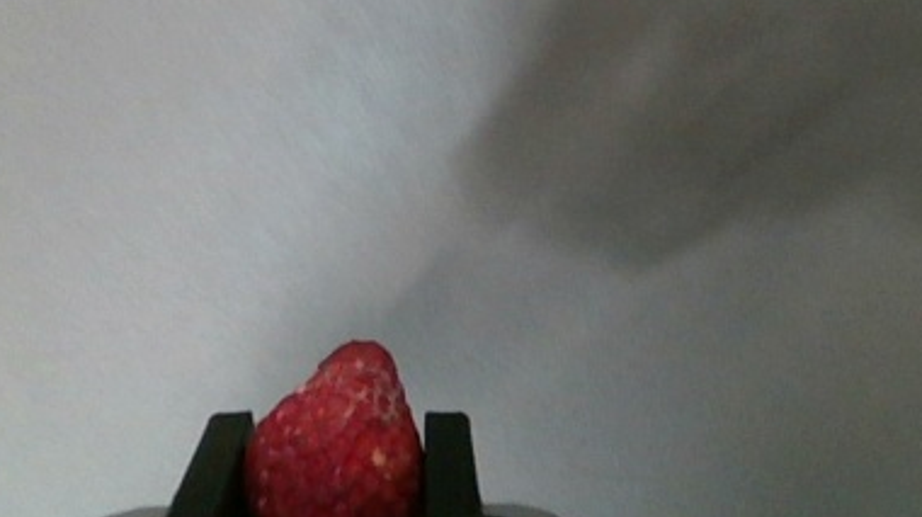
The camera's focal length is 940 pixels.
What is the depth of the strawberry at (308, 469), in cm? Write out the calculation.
True size ≈ 2.6 cm
Opposite edges: (246, 469), (420, 469)
Size in the image = 420 - 246 = 174 px
Depth = focal length · true size / size in the image = 940 · 2.6 / 174 = 14.0 cm
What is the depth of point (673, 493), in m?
0.208
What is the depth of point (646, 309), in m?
0.190
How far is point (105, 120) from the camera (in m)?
0.221
